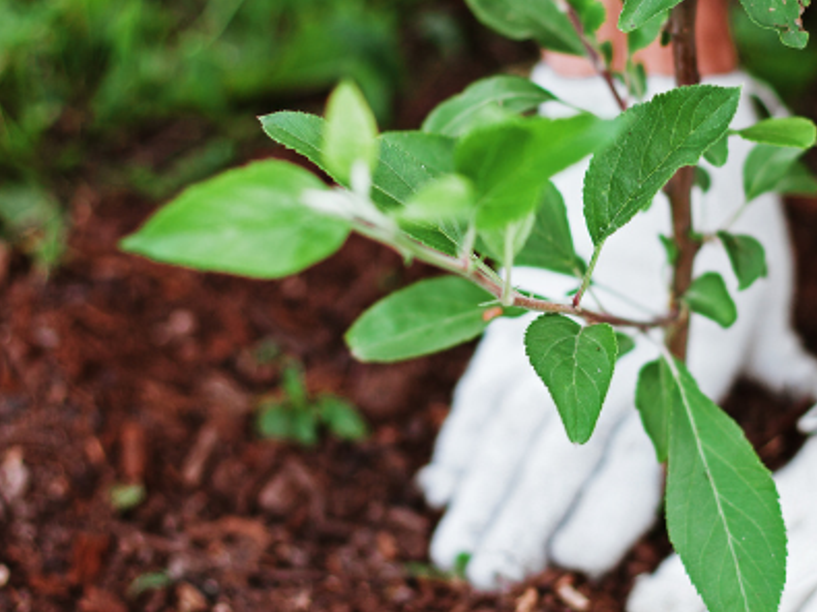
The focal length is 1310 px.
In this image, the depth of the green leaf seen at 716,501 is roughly 39.2 cm.
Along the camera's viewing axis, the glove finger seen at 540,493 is 53.7 cm out.
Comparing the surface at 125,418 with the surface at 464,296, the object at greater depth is the surface at 125,418.
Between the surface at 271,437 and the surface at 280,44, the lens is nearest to the surface at 271,437.
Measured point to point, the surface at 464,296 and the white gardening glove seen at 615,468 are 17.9 cm apart.
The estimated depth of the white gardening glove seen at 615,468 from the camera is 53.7 cm.
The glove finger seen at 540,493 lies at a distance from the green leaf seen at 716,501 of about 15.7 cm.
